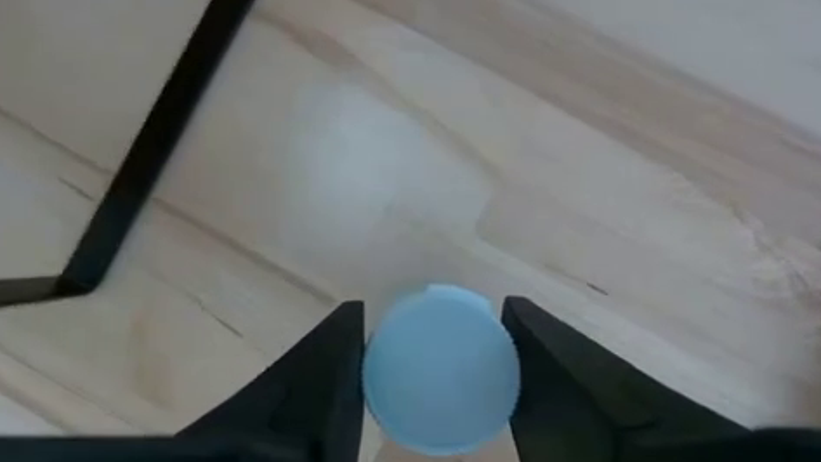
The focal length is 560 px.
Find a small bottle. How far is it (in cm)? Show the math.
Pixel: (441, 370)
Edges: (441, 283), (441, 455)
Apparent size = 455 - 283 = 172 px
Real size ≈ 2.7 cm
Depth = focal length * real size / apparent size = 560 * 2.7 / 172 = 8.8 cm
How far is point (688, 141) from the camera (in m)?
0.160
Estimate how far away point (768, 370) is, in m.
0.157
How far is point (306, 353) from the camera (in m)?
0.080
